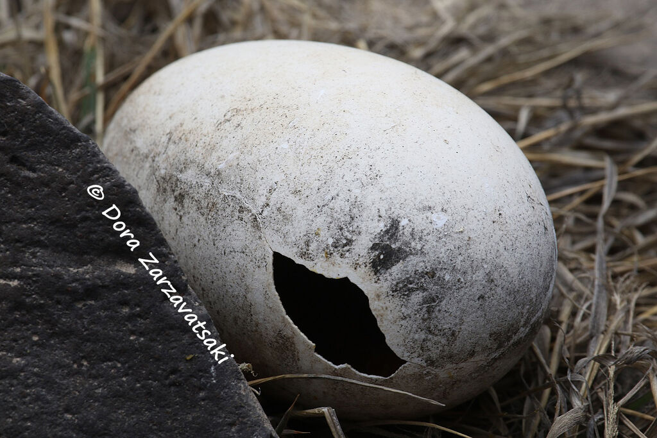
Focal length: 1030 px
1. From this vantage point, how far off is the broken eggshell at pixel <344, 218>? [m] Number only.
0.203
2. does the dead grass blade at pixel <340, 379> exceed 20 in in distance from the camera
no
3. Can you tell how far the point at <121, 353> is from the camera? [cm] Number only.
19.6
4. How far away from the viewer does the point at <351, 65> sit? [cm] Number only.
22.9
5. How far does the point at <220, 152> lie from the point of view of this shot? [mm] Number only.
214
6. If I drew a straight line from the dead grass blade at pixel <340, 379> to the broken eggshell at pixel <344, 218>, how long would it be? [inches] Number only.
1.3
